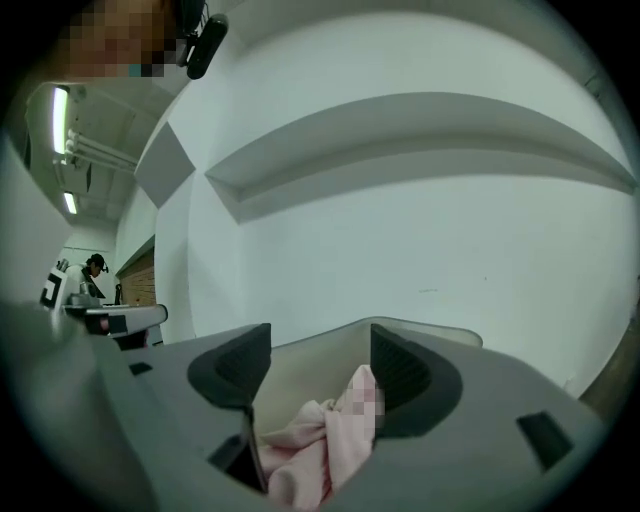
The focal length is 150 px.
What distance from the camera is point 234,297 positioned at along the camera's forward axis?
1.523 feet

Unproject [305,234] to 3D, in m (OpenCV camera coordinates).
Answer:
(-0.039, -0.056, 0.431)

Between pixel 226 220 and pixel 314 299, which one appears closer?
pixel 314 299

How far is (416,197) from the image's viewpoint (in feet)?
1.106

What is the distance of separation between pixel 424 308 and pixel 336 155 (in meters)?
0.491

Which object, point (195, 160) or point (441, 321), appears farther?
point (195, 160)

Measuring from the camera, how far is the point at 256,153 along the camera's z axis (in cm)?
37.0

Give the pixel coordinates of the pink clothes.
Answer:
[320, 441]

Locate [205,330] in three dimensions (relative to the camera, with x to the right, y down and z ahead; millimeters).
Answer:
(-319, 216, 339)

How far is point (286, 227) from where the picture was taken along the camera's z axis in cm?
45.4

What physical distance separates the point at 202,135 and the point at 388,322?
813mm

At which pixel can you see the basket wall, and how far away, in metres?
(300, 375), 0.241 metres

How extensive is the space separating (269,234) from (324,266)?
0.211 meters

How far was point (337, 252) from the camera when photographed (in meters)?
0.397

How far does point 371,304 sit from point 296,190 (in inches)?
15.57

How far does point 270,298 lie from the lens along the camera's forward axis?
1.502 ft

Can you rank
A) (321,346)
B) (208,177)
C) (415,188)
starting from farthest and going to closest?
(208,177), (415,188), (321,346)

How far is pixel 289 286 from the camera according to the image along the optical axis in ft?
1.435

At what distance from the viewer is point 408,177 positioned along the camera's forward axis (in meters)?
0.344
